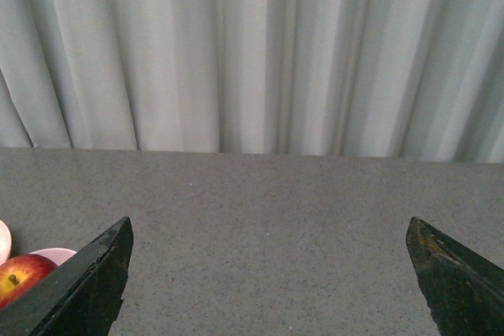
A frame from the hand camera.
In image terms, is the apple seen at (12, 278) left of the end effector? yes
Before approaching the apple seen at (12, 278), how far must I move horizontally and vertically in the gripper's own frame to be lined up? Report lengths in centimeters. left: 23 cm and down: 20 cm
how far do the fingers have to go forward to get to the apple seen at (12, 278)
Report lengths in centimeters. 14 cm
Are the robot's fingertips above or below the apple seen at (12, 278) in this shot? above
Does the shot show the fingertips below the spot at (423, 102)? yes
